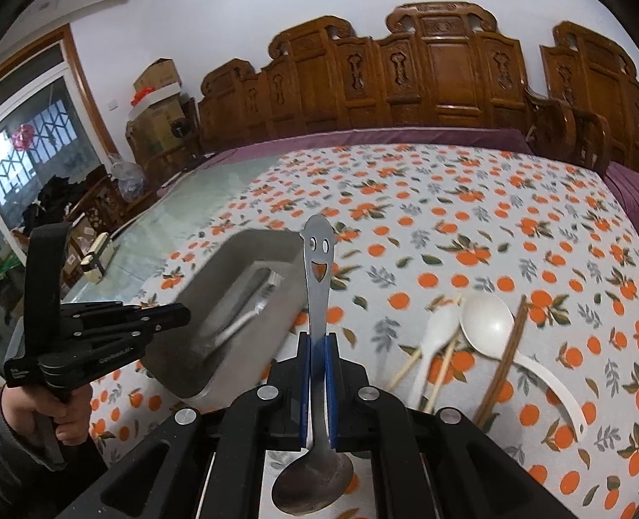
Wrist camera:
depth at the smiley spoon near (319, 296): 121 millimeters
camera-to-point (191, 142) distance: 1727 millimeters
viewer distance to point (170, 250): 495 millimeters
point (393, 114) depth: 1078 millimeters
point (384, 218) / the smiley spoon near (319, 296) distance: 268 millimeters
